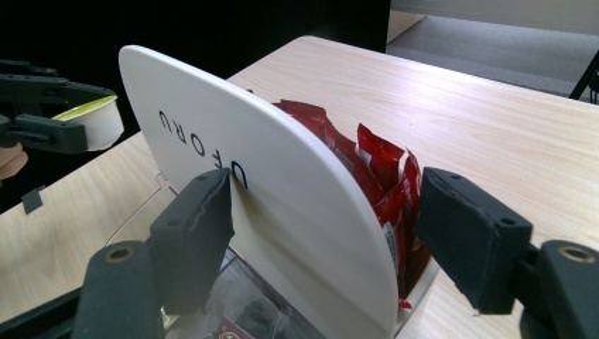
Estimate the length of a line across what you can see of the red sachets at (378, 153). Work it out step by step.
Real span: about 1.5 cm
Edges: (366, 163), (392, 143)
Span in the image = sqrt((392 - 366)^2 + (163 - 143)^2) = 33 px
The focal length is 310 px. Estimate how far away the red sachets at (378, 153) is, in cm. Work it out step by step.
Distance = focal length * real span / span in the image = 310 * 1.5 / 33 = 14.1 cm
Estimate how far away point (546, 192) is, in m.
0.276
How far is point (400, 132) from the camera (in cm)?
36.9
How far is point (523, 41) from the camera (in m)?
1.590
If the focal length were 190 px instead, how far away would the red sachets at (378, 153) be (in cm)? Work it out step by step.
Distance = focal length * real span / span in the image = 190 * 1.5 / 33 = 8.6 cm
